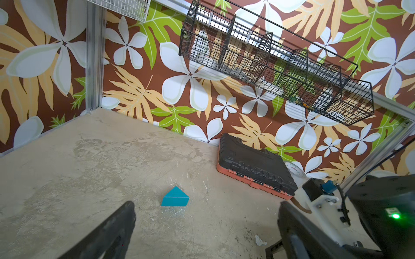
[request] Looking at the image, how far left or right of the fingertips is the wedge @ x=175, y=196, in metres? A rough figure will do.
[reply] Close to 0.07 m left.
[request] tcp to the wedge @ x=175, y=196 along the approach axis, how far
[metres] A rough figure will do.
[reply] 0.16 m ahead.
